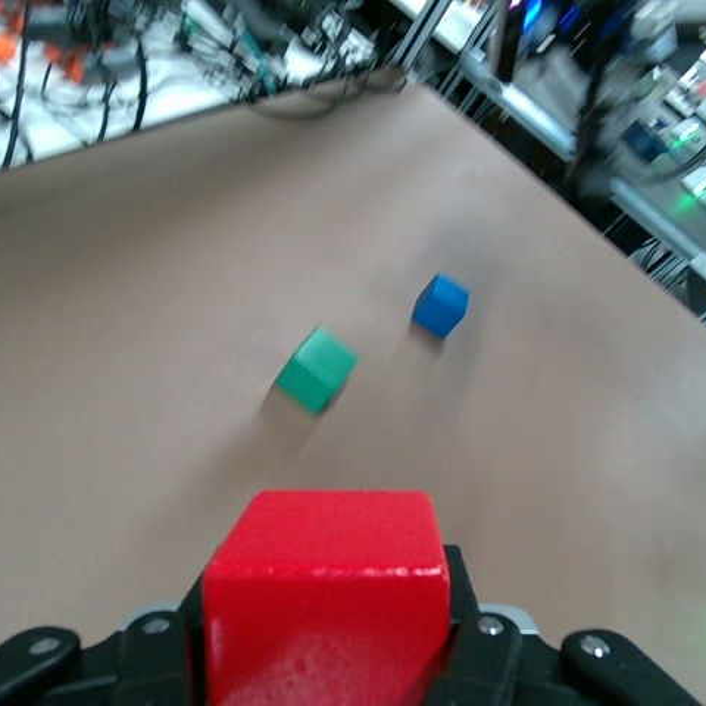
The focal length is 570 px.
If this photo were converted to a disparity image with closer points shown lighter, which would be darker, the green cube @ <315, 374> or the red block @ <328, 592>?
Answer: the green cube
Rotate the picture 270 degrees clockwise. Does the blue cube @ <439, 312> end up below or above the red block @ <328, 592>?
Answer: above
In a camera coordinate system whose z axis points into the scene, would the red block @ <328, 592> sit at a higher z than the green cube @ <315, 374>?
Answer: no
After a horizontal flip of the image, would the green cube @ <315, 374> sit on the right side of the blue cube @ <439, 312>?
Answer: yes
